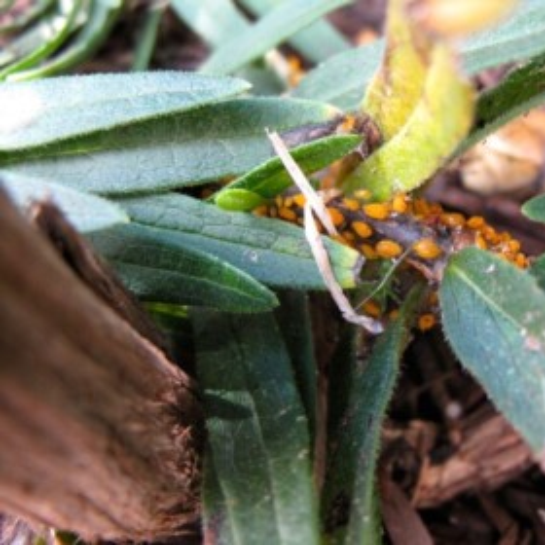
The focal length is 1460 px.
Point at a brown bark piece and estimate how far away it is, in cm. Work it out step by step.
Location: (475, 462)
Edge pixels: (413, 501), (518, 435)
Size in pixels = sqrt((518 - 413)^2 + (501 - 435)^2) = 124 px
Physical size ≈ 1.4 cm
Depth = focal length * physical size / size in pixels = 1460 * 1.4 / 124 = 16.5 cm
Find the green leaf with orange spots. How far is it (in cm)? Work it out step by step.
Location: (279, 176)
Edge pixels: (217, 205), (361, 137)
Size in pixels = sqrt((361 - 217)^2 + (205 - 137)^2) = 159 px
Physical size ≈ 1.5 cm
Depth = focal length * physical size / size in pixels = 1460 * 1.5 / 159 = 13.8 cm
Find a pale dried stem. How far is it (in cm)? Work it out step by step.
Location: (318, 238)
Edge pixels: (271, 131), (372, 333)
Size in pixels = sqrt((372 - 271)^2 + (333 - 131)^2) = 226 px
Physical size ≈ 2.1 cm
Depth = focal length * physical size / size in pixels = 1460 * 2.1 / 226 = 13.6 cm
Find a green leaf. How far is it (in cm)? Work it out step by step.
Location: (242, 240)
Edge pixels: (117, 201), (355, 277)
Size in pixels = sqrt((355 - 117)^2 + (277 - 201)^2) = 250 px
Physical size ≈ 2.4 cm
Depth = focal length * physical size / size in pixels = 1460 * 2.4 / 250 = 14.0 cm
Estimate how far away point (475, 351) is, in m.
0.13
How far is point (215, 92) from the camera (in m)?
0.14
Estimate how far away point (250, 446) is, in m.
0.13
